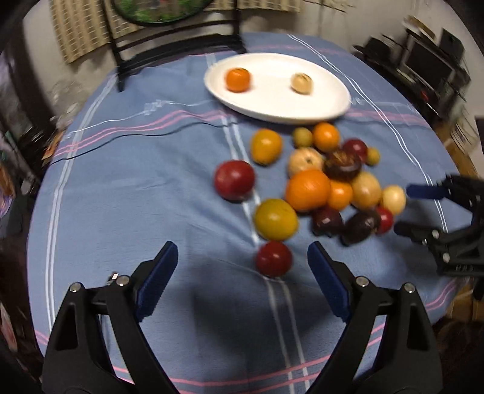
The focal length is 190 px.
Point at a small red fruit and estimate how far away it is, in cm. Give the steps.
Position in the image: (274, 258)
Edges: (260, 273), (287, 246)
Size in the image = sqrt((287 - 260)**2 + (273 - 246)**2) = 38 px
Actual size ~ 3.1 cm
Distance from the camera = focal length * actual size / size in the image = 190 * 3.1 / 38 = 15.5 cm
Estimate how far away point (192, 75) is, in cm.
33.9
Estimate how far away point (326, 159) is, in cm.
17.5
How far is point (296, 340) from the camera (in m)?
0.12
